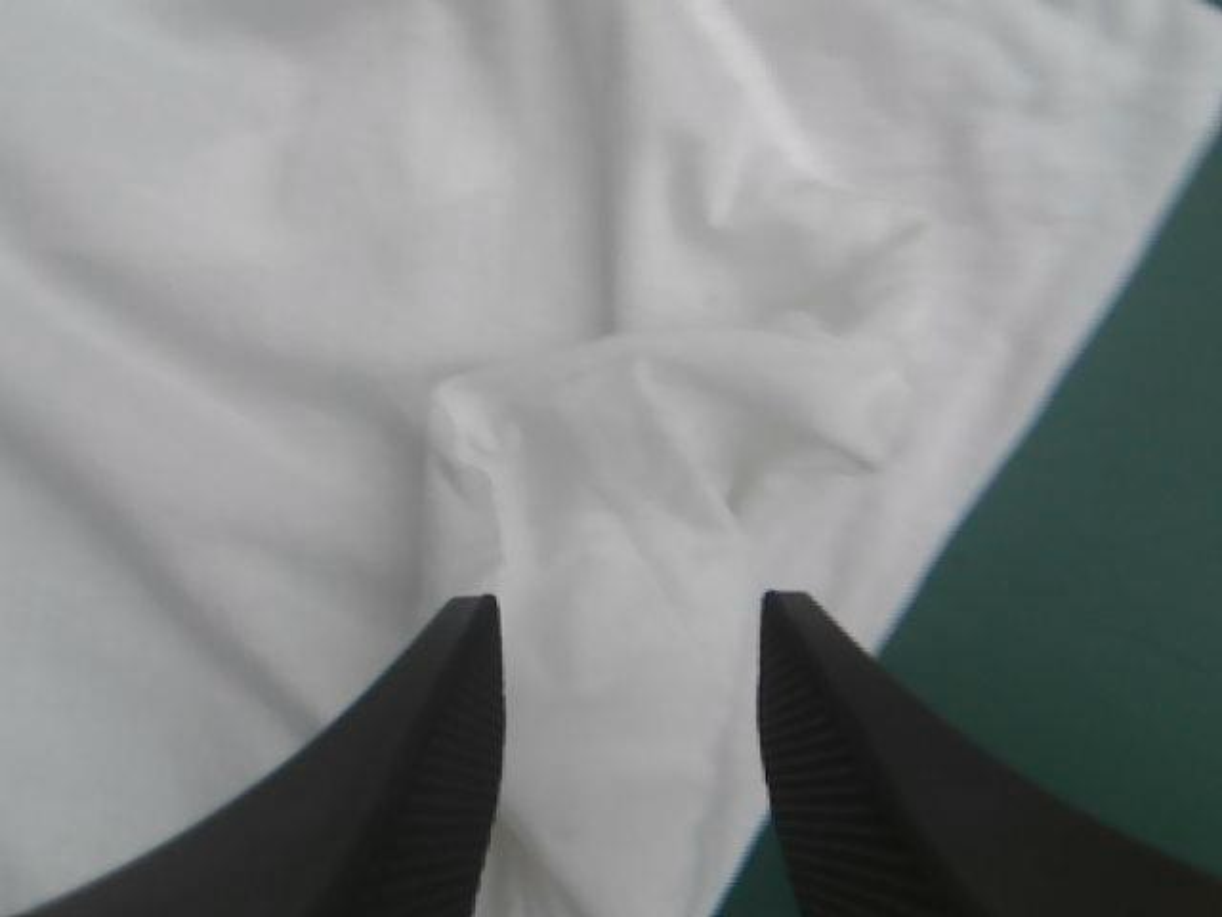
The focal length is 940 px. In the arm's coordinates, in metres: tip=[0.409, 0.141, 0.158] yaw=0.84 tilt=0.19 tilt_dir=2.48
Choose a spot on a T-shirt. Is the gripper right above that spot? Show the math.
T-shirt: at (631, 440)
Spot straight below the gripper: (619, 503)
Error right in the image ≈ 0.002 m
Error up in the image ≈ 0.014 m
Image right, in the arm's axes = (cos(yaw), sin(yaw)) = (cos(0.84), sin(0.84)) = (0.667, 0.745)
Image up, in the arm's axes = (-sin(yaw), cos(yaw)) = (-0.745, 0.667)
Move = error right × image right + error up × image up = 0.002 × (0.667, 0.745) + 0.014 × (-0.745, 0.667) = (-0.009, 0.011) m
Target = tip + move = (0.409, 0.141) + (-0.009, 0.011) = (0.400, 0.152) m
Distance to move = √((-0.009)² + 0.011²) = 0.014 m
Lined up (within 0.02 m)? 0.014 < 0.02, so yes
